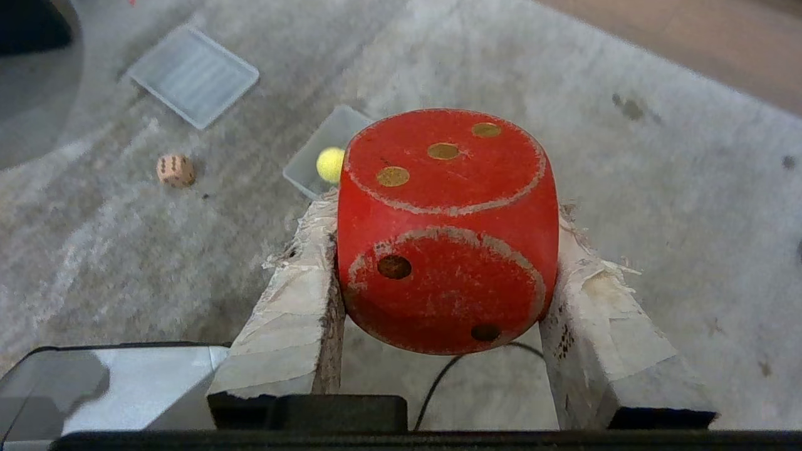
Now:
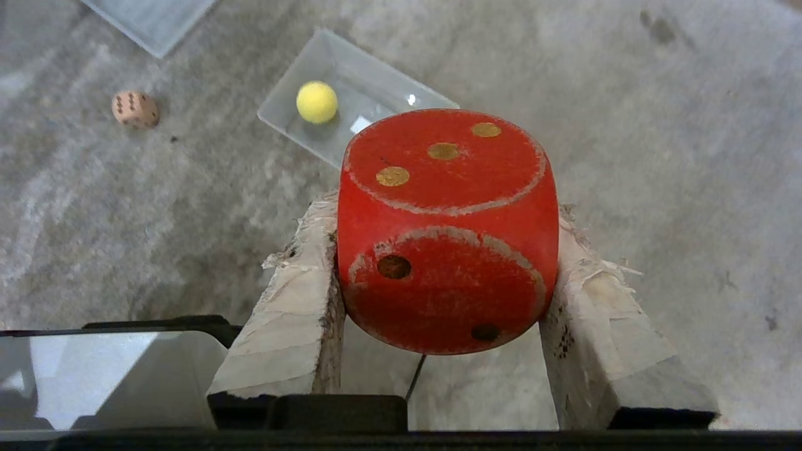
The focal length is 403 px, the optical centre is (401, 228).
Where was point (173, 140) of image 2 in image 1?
[205, 197]
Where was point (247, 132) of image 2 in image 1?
[270, 191]
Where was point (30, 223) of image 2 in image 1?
[67, 269]
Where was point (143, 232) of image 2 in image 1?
[169, 277]
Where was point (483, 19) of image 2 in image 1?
[478, 99]
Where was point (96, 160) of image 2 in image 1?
[135, 213]
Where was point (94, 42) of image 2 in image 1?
[146, 117]
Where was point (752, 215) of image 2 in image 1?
[731, 266]
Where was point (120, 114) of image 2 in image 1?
[163, 173]
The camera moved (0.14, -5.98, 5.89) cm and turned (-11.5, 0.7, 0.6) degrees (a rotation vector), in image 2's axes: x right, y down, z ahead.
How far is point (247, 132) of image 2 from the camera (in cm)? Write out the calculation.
Same point in image 1: (270, 191)
Lens distortion: small
With the camera's turn undone = (270, 191) rotated by (11.5, -0.7, -0.6) degrees = (258, 108)
Parallax in y = 108 - 132 = -24 px
Pixels from centre = 108 - 228 = -120 px
Depth = (focal length * move down - pixels from centre * move ahead) / parallax = (403 * (-5.98) - (-120) * 5.89) / (-24) = (-2409.94 - (-706.8)) / (-24) = -1703.14 / (-24) = 71.0 cm
